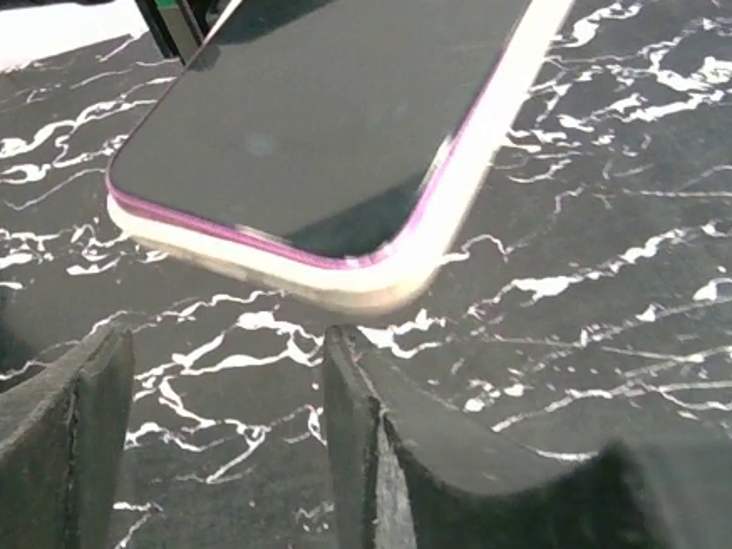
A string stretched from the spot at pixel (x=469, y=380) to the spot at pixel (x=141, y=437) would measure 18 cm.
The segment joining the spot at pixel (x=161, y=427) and the spot at pixel (x=598, y=379) has a length of 23 cm.
From the lens, the spot at pixel (x=161, y=427) is about 38 cm away.
In the comparison between the spot at pixel (x=46, y=77) and the spot at pixel (x=444, y=397), the closer to the camera is the spot at pixel (x=444, y=397).
The z-distance from the camera to the spot at pixel (x=598, y=379) is 38 cm.
